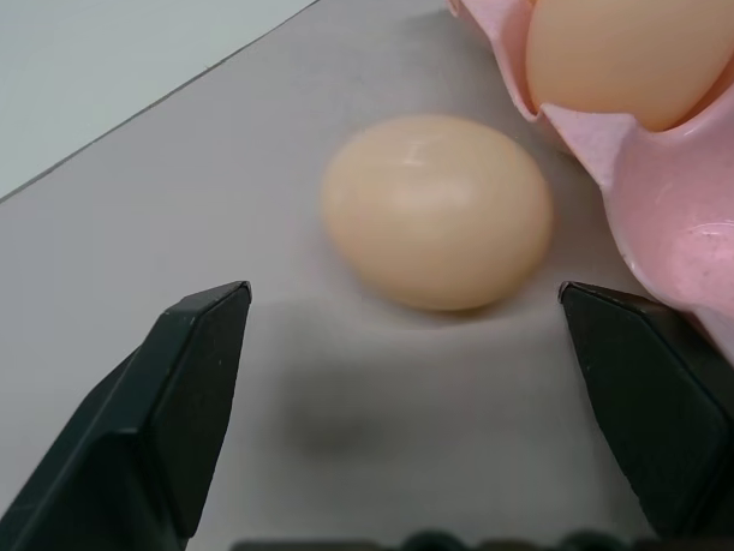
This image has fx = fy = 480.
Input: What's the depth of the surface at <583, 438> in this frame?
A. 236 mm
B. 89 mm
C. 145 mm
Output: B
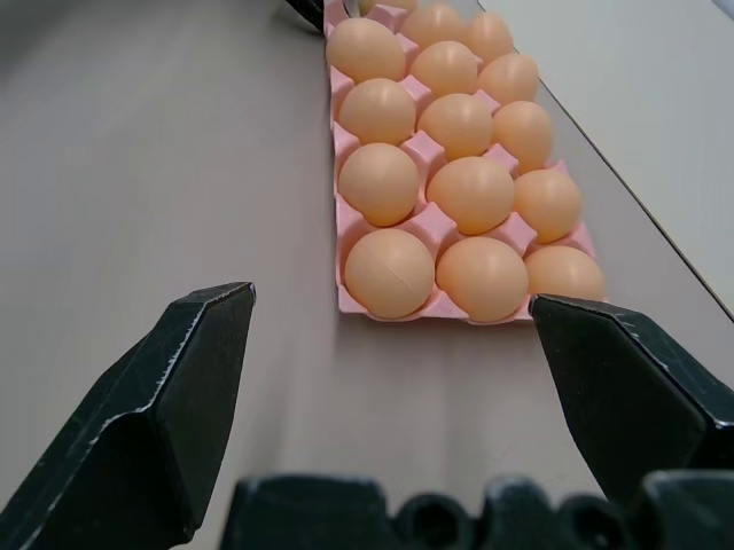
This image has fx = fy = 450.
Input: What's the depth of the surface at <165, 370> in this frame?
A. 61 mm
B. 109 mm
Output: A
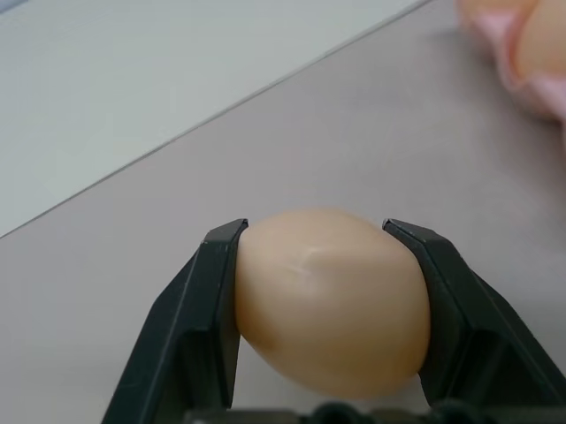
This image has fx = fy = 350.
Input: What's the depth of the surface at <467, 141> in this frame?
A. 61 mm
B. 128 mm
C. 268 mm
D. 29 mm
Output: B
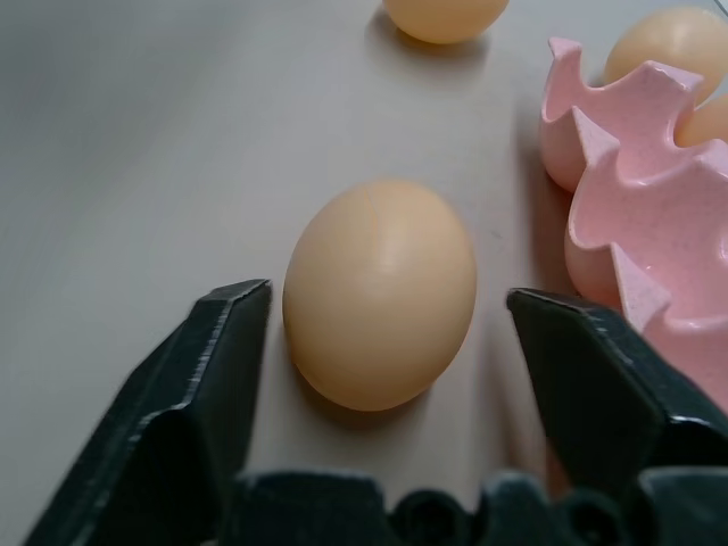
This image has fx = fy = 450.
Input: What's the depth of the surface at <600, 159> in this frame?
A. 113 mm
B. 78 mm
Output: A
